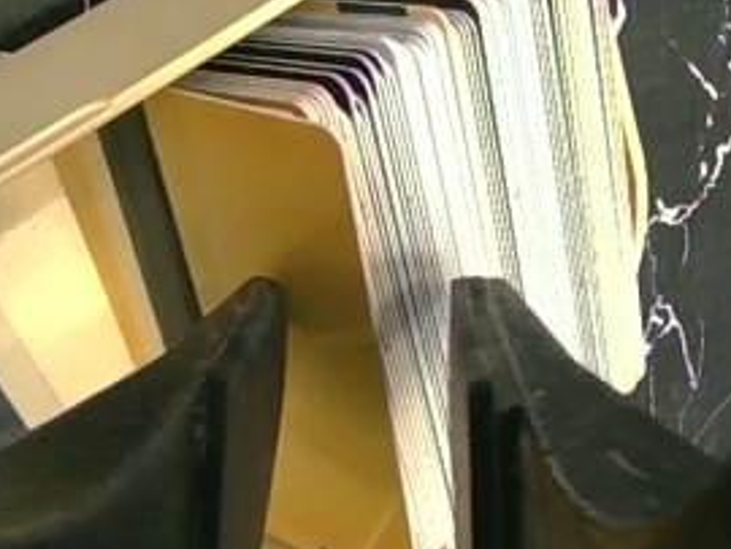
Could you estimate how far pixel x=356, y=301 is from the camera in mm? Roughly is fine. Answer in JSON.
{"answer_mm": 142}
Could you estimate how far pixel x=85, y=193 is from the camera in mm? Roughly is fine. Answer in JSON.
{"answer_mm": 172}
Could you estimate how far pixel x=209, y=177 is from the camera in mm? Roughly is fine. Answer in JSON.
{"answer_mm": 149}
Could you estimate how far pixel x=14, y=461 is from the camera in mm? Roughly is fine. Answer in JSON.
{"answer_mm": 85}
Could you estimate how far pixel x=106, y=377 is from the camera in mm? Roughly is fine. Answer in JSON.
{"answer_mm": 191}
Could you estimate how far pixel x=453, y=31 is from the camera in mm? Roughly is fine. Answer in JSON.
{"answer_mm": 139}
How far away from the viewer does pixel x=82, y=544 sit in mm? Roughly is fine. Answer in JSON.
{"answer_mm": 58}
